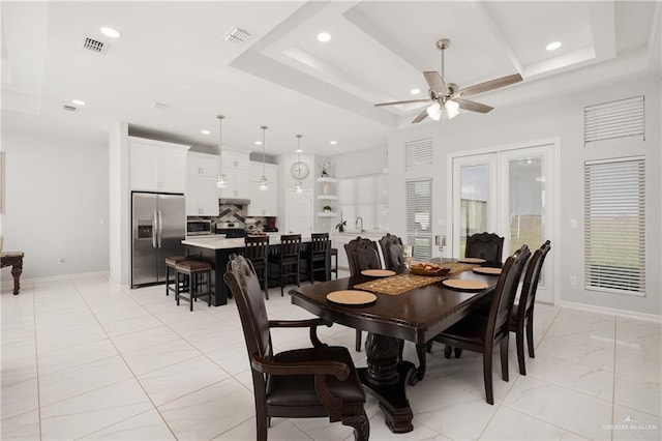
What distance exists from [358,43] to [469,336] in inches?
119

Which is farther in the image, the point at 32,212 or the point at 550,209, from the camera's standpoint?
the point at 32,212

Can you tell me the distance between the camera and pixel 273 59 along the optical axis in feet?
12.2

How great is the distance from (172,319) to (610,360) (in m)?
4.47

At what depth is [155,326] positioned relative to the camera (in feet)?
11.6

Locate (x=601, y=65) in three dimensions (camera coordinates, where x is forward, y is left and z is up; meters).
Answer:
(3.85, -3.32, 1.90)

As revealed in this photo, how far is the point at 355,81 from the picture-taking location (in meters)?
4.35

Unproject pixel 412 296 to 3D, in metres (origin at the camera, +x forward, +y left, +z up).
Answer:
(2.03, -0.52, -0.49)

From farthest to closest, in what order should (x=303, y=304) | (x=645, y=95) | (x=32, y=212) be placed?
(x=32, y=212), (x=645, y=95), (x=303, y=304)

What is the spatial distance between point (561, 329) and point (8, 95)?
25.6 feet

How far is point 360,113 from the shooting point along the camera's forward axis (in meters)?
5.05

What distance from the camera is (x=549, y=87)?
422 cm

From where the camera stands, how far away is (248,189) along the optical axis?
7480 mm

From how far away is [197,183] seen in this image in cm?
652

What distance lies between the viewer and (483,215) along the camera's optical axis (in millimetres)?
4984

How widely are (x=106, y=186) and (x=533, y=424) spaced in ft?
26.1

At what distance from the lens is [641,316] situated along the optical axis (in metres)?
3.74

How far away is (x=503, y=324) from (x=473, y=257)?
1652 mm

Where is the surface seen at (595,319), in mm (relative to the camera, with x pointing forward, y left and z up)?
(3762, -3173, -1186)

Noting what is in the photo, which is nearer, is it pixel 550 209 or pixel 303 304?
pixel 303 304

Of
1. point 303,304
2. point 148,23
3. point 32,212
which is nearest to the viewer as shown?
point 303,304

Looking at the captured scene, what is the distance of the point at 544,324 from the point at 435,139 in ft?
10.7

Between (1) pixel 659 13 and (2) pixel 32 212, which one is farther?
(2) pixel 32 212
